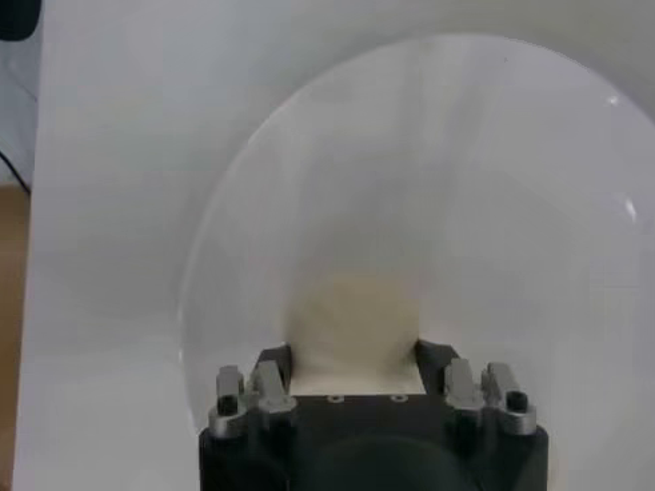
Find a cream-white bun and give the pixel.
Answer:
(354,327)

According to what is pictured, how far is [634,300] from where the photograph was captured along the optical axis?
0.874ft

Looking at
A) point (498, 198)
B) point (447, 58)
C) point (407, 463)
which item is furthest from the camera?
point (498, 198)

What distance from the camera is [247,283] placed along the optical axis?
0.23m

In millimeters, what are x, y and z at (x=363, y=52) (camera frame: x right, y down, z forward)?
(20, -108, 247)

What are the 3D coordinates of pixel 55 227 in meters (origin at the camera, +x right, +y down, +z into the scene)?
(-0.141, -0.009, 0.229)

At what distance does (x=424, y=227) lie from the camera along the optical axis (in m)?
0.25

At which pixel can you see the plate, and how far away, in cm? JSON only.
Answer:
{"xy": [547, 202], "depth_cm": 25.8}

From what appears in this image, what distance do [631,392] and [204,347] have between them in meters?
0.26

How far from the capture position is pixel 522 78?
235 mm

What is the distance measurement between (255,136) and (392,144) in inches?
2.92

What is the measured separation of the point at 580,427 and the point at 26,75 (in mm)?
849

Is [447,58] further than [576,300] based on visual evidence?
No

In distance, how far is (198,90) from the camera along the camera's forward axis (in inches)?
9.30

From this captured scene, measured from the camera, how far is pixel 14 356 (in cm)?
95.2

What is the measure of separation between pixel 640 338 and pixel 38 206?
35.7 centimetres

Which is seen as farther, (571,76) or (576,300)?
(576,300)

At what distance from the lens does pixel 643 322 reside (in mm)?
267

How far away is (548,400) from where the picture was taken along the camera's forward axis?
0.27 meters
